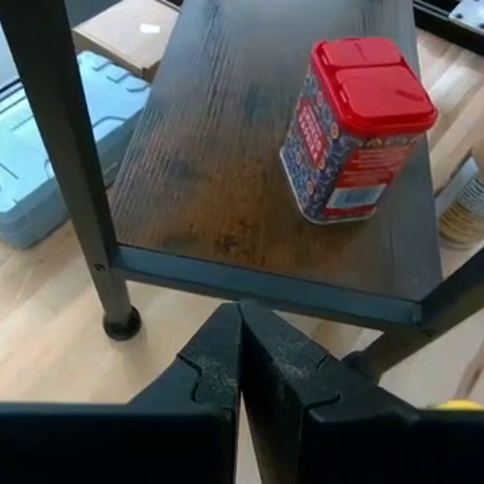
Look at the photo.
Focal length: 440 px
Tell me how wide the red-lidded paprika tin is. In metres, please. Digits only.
0.067

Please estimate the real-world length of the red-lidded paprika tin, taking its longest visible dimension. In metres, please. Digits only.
0.101

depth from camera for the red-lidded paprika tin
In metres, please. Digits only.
0.201

